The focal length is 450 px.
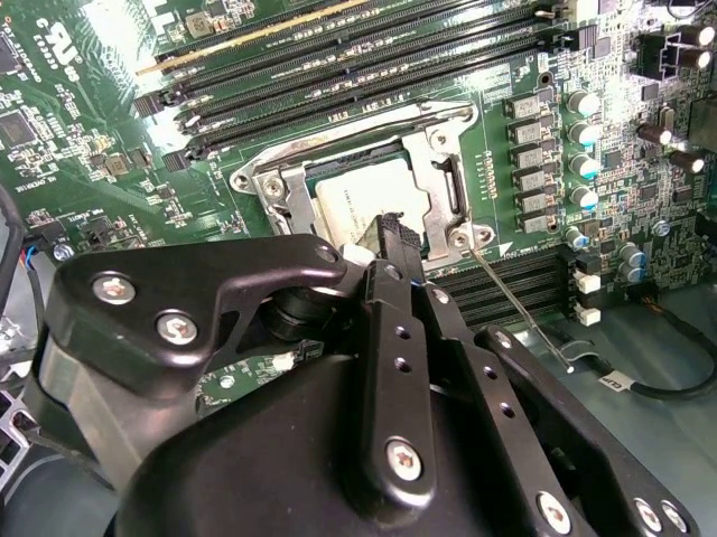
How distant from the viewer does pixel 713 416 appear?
0.568ft

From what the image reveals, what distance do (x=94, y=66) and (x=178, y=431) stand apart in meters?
0.15

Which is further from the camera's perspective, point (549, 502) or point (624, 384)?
point (624, 384)

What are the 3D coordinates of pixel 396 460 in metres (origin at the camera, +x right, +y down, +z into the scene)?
(0.006, 0.029, 0.065)

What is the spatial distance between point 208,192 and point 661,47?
179 millimetres

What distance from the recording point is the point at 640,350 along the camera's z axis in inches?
8.07

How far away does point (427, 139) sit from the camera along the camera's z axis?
173mm

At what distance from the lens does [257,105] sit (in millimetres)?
166

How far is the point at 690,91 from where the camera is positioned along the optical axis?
174mm

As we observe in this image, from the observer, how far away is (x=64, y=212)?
0.18 metres

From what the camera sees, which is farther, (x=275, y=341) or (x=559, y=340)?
(x=559, y=340)

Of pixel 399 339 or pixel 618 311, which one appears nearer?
pixel 399 339

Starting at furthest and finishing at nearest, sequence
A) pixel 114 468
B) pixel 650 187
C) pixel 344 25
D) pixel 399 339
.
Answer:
pixel 650 187, pixel 344 25, pixel 399 339, pixel 114 468

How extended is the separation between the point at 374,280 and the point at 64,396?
73 mm

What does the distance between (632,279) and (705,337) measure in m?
0.04

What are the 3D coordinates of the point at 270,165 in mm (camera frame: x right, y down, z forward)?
(-34, -40, 177)

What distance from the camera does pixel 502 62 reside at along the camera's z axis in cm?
16.4

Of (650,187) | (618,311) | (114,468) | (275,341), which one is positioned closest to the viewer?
(114,468)

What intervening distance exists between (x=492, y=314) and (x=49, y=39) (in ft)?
0.71

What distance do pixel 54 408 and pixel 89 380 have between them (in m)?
0.01

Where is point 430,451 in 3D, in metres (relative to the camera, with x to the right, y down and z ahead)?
(0.012, 0.029, 0.069)

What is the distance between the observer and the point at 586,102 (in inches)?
6.56

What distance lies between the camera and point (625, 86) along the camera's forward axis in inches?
6.77
